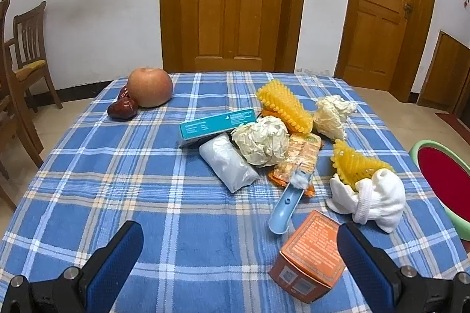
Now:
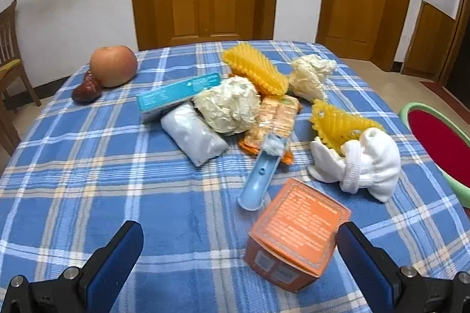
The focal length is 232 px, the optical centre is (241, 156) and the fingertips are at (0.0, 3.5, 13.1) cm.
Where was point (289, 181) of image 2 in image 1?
[312, 212]
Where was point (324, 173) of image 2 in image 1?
[339, 205]
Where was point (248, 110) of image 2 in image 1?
[280, 147]
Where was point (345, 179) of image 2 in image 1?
[357, 212]
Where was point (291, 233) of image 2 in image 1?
[311, 253]
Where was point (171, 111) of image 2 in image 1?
[209, 140]
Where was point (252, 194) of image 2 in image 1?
[278, 220]
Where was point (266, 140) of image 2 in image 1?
[293, 175]
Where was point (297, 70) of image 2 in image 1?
[321, 110]
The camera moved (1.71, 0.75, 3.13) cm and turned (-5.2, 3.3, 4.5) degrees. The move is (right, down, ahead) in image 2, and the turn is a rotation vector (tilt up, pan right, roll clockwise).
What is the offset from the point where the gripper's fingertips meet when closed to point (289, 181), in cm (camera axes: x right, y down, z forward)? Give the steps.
Match in image 1: (312, 212)
Lens distortion: too large to triangulate
Depth by eye ≈ 13.6 cm
Right of the camera = (x - centre x) · depth / focal length = (289 - 241) · 13.6 / 232 = 2.8 cm
Down from the camera = (y - centre y) · depth / focal length = (181 - 156) · 13.6 / 232 = 1.5 cm
Offset = (right, down, depth) - fingertips = (2.8, 1.5, 13.6) - (0.0, 3.5, 13.1) = (2.8, -2.0, 0.5) cm
If I closed now, would that point be between the fingertips? maybe
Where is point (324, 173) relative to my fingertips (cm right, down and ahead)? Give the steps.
Match in image 1: (339, 205)
Lens distortion: small
Corrected for the turn = (339, 205) rotated by (5.2, -3.3, -4.5) degrees = (325, 176)
Disparity in y = 176 - 173 = 3 px, too small to triangulate
Depth by eye ≈ 18.8 cm
Right of the camera ≈ 7.0 cm
Down from the camera ≈ 1.4 cm
Offset = (right, down, depth) - fingertips = (7.0, 1.4, 18.8) - (0.0, 3.5, 13.1) = (7.0, -2.1, 5.7) cm
If I closed now, would that point be between the fingertips? no
